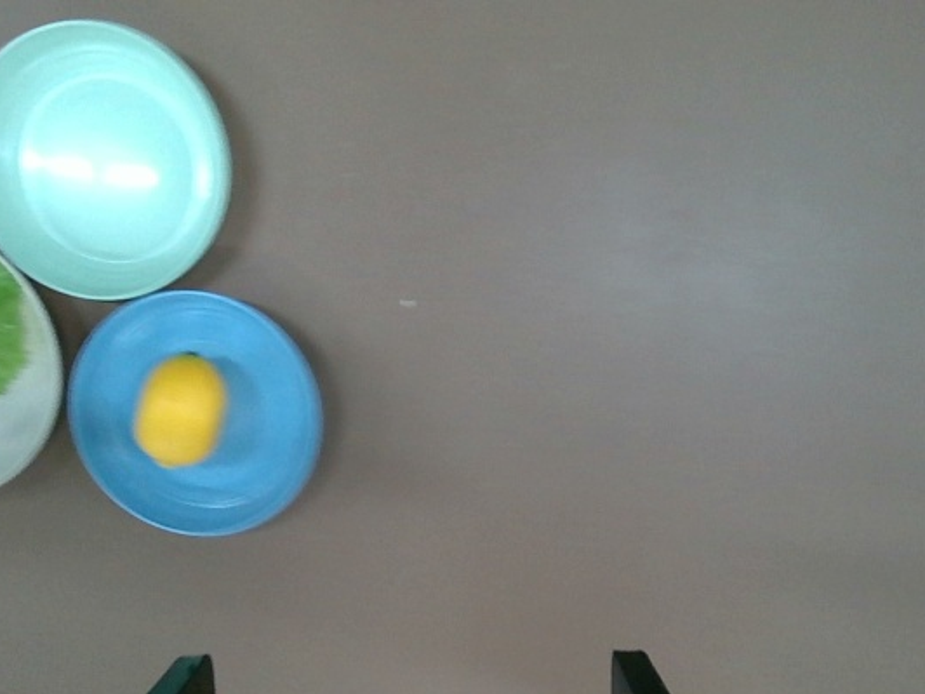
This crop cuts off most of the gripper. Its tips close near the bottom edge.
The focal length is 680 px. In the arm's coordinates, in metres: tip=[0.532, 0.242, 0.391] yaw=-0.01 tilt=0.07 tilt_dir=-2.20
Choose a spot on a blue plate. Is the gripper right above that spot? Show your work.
Blue plate: at (258, 468)
Going straight down, the gripper lands at: (458, 410)
Gap right in the picture ≈ -0.166 m
Gap up in the picture ≈ -0.045 m
Picture right, in the arm's axes = (cos(yaw), sin(yaw)) = (cos(-0.01), sin(-0.01)) = (1.000, -0.010)
Picture up, in the arm's axes = (-sin(yaw), cos(yaw)) = (0.010, 1.000)
Move = gap right × picture right + gap up × picture up = -0.166 × (1.000, -0.010) + (-0.045) × (0.010, 1.000) = (-0.166, -0.043) m
Target = tip + move = (0.532, 0.242) + (-0.166, -0.043) = (0.366, 0.199) m
Distance to move = √((-0.166)² + (-0.043)²) = 0.171 m
Lined up (within 0.02 m)? 0.171 ≥ 0.02, so no
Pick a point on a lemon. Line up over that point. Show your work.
Lemon: at (181, 404)
Going straight down, the gripper lands at: (458, 410)
Gap right in the picture ≈ -0.202 m
Gap up in the picture ≈ 0.017 m
Picture right, in the arm's axes = (cos(yaw), sin(yaw)) = (cos(-0.01), sin(-0.01)) = (1.000, -0.010)
Picture up, in the arm's axes = (-sin(yaw), cos(yaw)) = (0.010, 1.000)
Move = gap right × picture right + gap up × picture up = -0.202 × (1.000, -0.010) + 0.017 × (0.010, 1.000) = (-0.202, 0.019) m
Target = tip + move = (0.532, 0.242) + (-0.202, 0.019) = (0.330, 0.261) m
Distance to move = √((-0.202)² + 0.019²) = 0.203 m
Lined up to begin with (within 0.02 m)? 0.203 ≥ 0.02, so no
